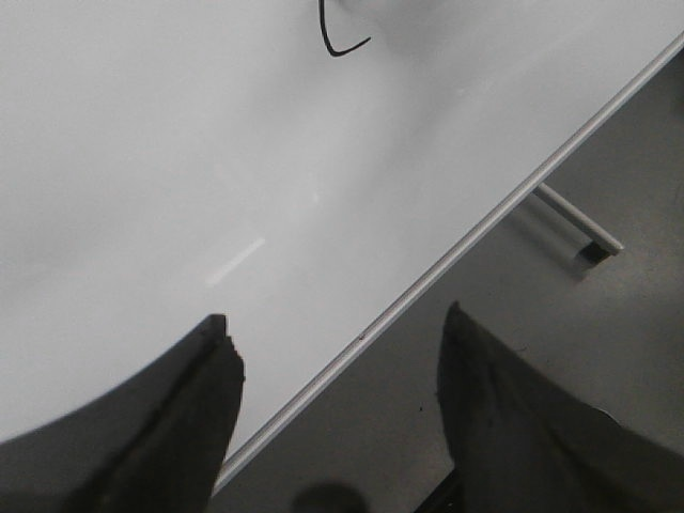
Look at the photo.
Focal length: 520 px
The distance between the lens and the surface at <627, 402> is 1.10 m.
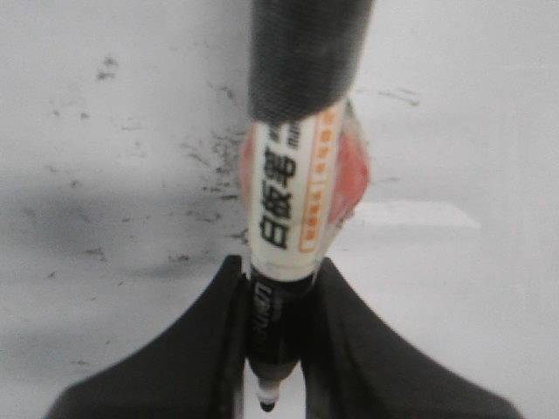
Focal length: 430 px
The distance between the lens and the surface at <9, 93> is 0.11 m.
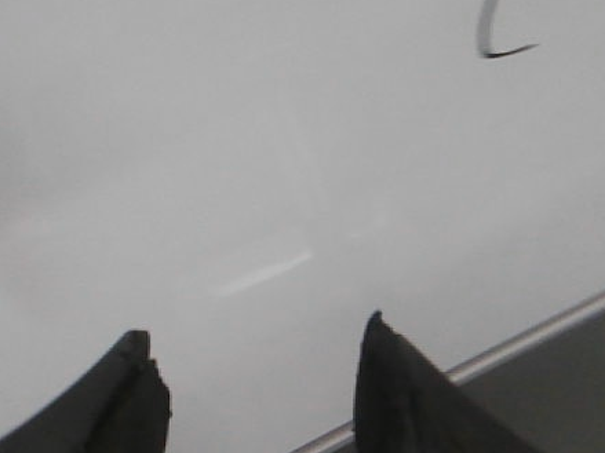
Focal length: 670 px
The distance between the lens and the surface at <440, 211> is 0.41 m.
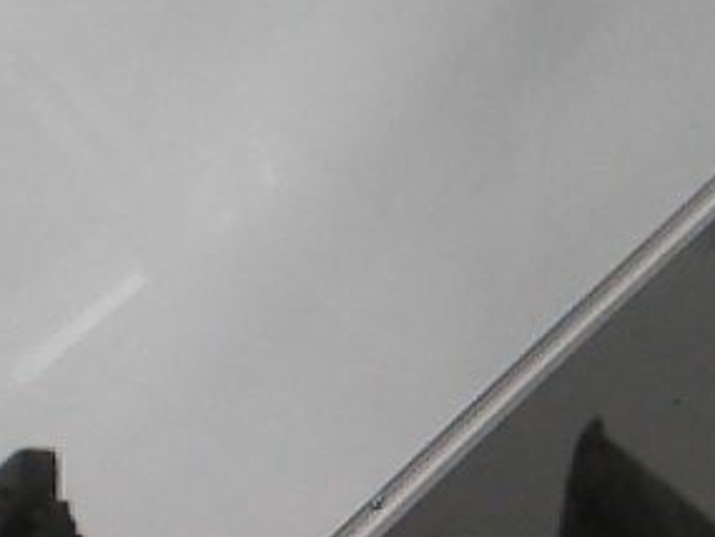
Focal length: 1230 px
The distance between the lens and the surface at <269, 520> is 0.42 m.
